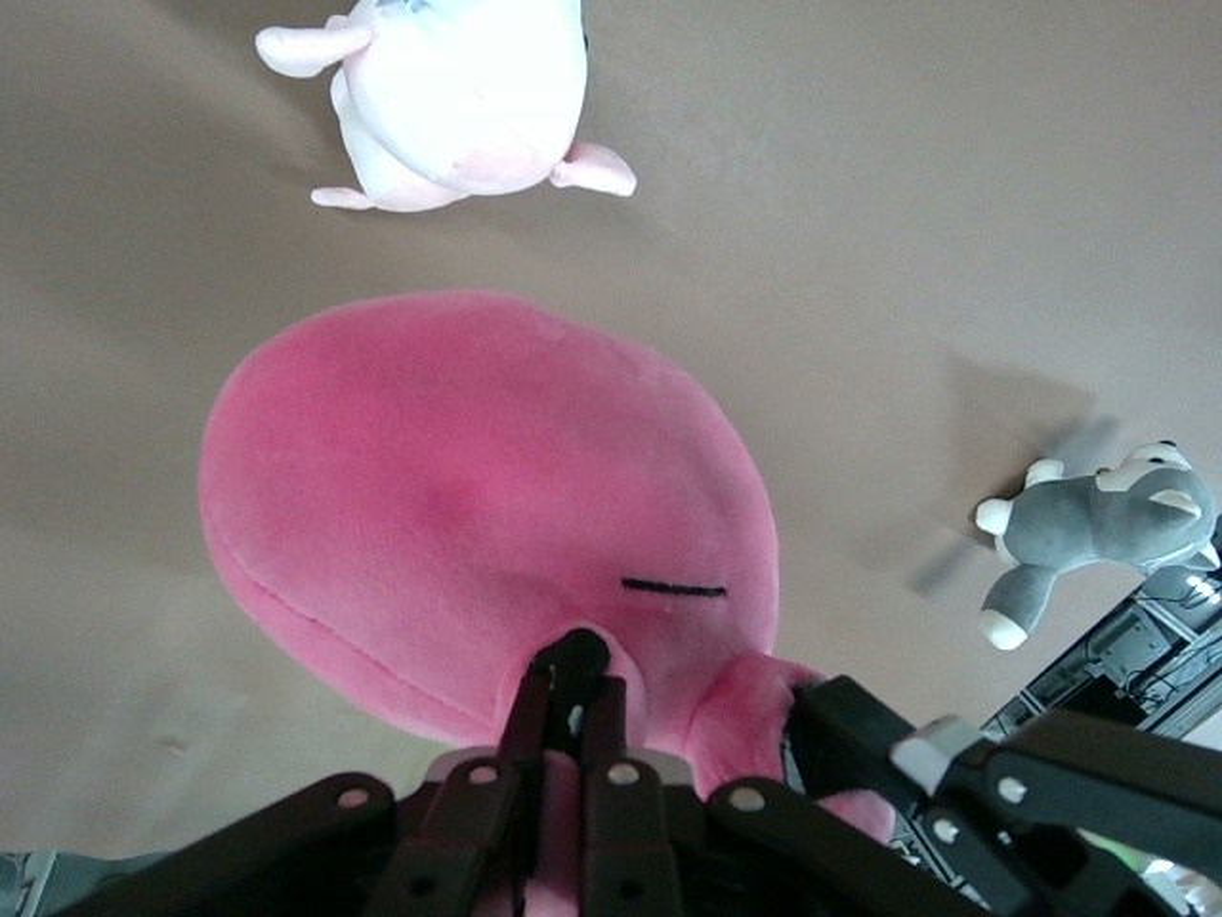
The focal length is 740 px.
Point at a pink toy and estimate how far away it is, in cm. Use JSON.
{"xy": [451, 478], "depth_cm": 16.6}
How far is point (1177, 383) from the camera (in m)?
0.806
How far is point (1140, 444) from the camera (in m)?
0.846
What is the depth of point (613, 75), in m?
0.455
